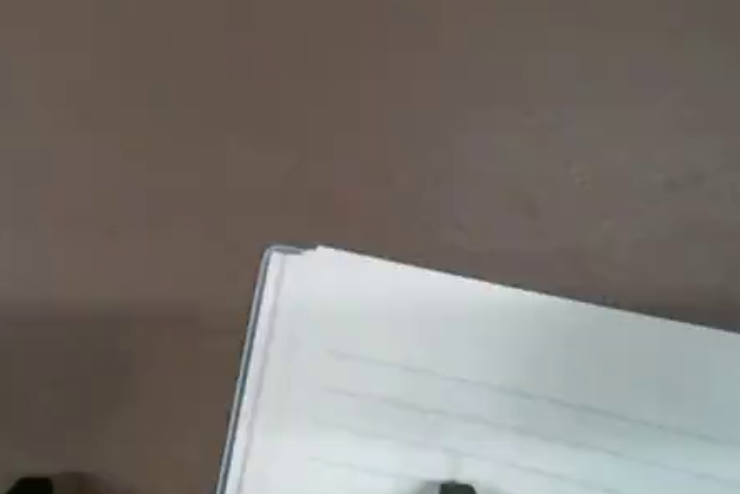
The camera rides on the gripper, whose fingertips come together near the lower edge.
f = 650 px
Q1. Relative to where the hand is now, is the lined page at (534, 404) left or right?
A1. right

